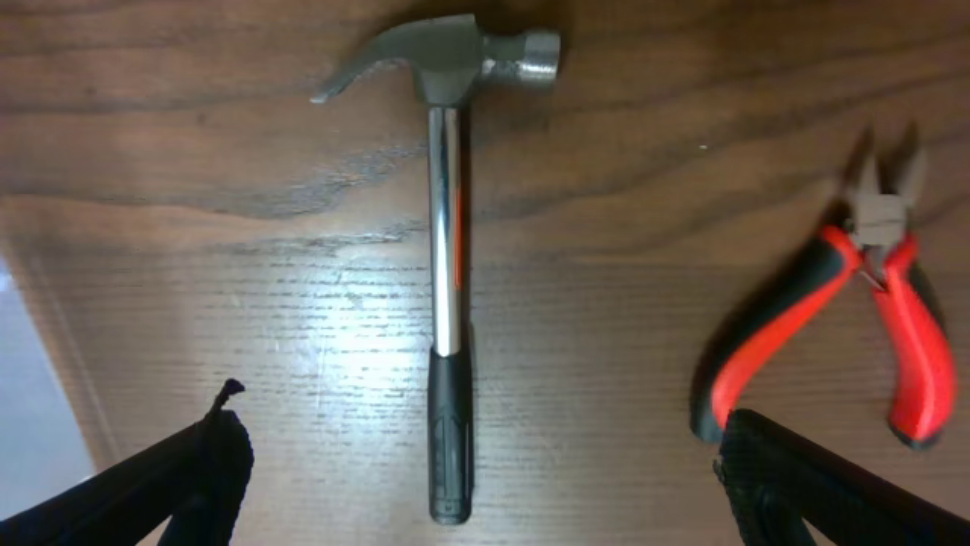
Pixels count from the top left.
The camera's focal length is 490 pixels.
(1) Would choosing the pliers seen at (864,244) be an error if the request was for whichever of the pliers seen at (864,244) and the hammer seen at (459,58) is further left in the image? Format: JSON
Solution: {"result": "yes"}
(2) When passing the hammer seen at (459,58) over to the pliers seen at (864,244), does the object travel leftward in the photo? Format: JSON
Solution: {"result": "no"}
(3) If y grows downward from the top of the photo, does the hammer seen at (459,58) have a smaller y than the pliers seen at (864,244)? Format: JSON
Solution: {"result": "yes"}
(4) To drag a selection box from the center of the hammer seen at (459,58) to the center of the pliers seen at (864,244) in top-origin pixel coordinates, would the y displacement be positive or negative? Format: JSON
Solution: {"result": "positive"}
